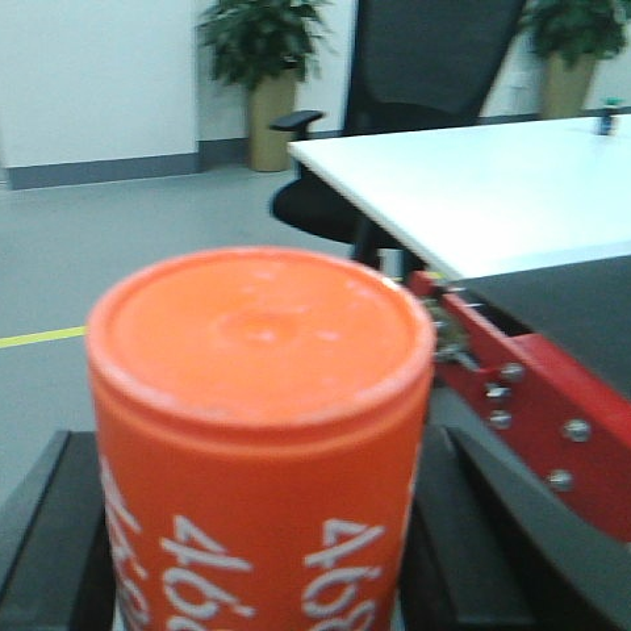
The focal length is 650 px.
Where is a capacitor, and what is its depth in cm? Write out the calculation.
Pixel: (260, 381)
Edges: (97, 439), (421, 439)
Size in the image = 421 − 97 = 324 px
Real size ≈ 4.0 cm
Distance from the camera = focal length × real size ÷ size in the image = 650 × 4.0 ÷ 324 = 8.0 cm
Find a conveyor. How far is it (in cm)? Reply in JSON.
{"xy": [604, 317], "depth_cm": 67.4}
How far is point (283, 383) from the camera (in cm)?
7.5
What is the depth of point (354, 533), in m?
0.077
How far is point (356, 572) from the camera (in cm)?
8.0
